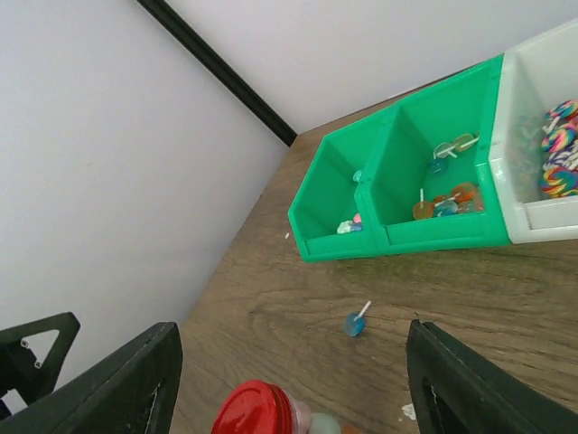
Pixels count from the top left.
Input: Estimate how far the white bin at (538, 79) sits to the left or right of the gripper tips.
Output: Right: 23 centimeters.
Input: How far is the white bin at (538, 79) beyond where the jaws currently end, along the gripper axis?
Output: About 28 centimeters.
Input: how much the gripper must go left-right, up-down and front-back for touching the lid at (257, 407)?
Output: Left: 2 centimeters, down: 12 centimeters and forward: 7 centimeters.
Input: wrist camera vertical offset from the gripper's centerline to the white bin at (538, 79)
Output: Up: 5 centimeters.
